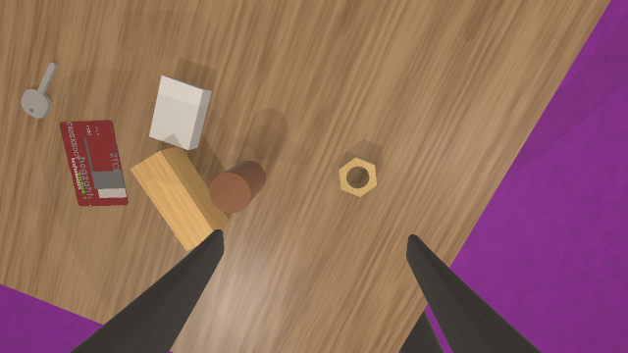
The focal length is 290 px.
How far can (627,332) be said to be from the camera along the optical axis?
3.861 feet

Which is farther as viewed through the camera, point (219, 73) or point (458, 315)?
point (219, 73)

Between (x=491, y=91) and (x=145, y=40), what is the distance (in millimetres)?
310

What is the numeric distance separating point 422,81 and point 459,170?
0.290 ft

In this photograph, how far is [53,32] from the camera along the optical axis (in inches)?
10.52

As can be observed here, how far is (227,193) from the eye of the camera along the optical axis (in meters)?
0.233

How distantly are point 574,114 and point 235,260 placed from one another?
123.6 centimetres

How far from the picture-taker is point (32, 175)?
300mm

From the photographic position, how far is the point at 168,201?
26.0cm

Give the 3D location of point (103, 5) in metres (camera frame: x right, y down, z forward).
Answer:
(-0.186, -0.151, 0.259)

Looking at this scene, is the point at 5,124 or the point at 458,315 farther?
the point at 5,124

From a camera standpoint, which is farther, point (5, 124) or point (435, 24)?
point (5, 124)

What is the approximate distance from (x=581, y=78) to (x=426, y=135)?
43.35 inches

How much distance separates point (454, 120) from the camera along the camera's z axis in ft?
0.864

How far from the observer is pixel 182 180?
0.258 meters

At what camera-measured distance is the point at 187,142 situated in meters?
0.263

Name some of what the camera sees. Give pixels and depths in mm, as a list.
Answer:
- block (180, 195): 258 mm
- key (38, 97): 278 mm
- cylinder (236, 186): 231 mm
- card (94, 163): 292 mm
- nut (363, 184): 271 mm

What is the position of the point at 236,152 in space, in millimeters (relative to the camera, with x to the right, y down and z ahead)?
(-74, -23, 282)
